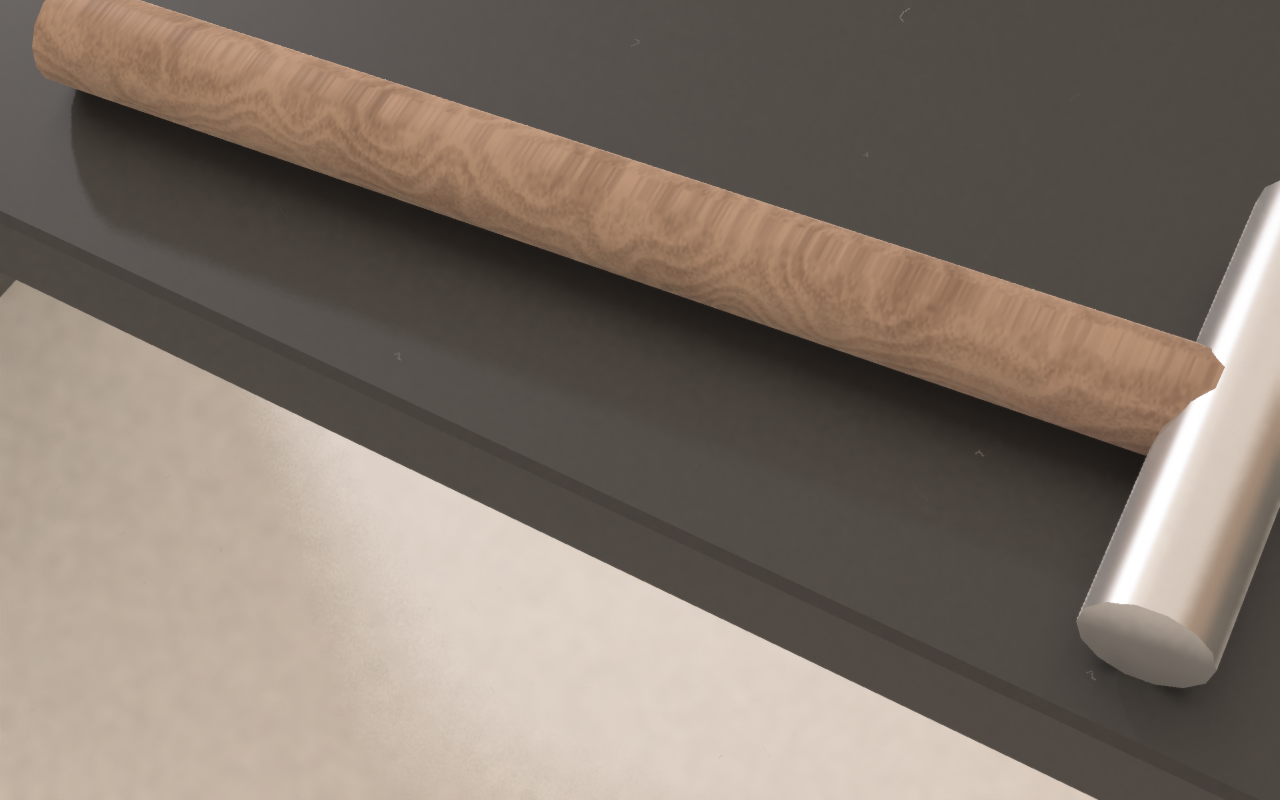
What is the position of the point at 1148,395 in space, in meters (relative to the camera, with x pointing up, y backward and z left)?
(0.001, -0.430, -0.099)

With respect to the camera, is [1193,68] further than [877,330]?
Yes

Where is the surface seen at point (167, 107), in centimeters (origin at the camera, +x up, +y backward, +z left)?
(6.7, -50.7, 10.9)

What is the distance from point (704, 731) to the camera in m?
1.360

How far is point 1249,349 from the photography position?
0.430m

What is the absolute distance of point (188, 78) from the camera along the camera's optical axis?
0.500m

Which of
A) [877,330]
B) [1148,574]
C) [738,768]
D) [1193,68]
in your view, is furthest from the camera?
[738,768]

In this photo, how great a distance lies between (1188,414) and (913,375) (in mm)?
58

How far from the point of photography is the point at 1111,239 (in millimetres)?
481

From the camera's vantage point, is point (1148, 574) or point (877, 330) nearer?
point (1148, 574)

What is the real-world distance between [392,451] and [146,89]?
102 mm

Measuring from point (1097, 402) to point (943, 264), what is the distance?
1.71 inches

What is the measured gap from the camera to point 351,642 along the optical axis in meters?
1.416

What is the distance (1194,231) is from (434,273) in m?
0.168

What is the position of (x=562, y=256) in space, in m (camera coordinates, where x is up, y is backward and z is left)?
(0.032, -0.491, 0.017)

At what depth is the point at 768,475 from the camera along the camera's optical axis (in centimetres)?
45.4

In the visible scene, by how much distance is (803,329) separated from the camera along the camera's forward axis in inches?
18.04

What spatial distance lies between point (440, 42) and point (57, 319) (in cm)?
112.0

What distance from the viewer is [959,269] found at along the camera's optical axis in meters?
0.450

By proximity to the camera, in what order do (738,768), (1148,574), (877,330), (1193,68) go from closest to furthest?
(1148,574) → (877,330) → (1193,68) → (738,768)

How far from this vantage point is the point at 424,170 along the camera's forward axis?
48.2cm

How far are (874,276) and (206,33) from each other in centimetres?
16.8
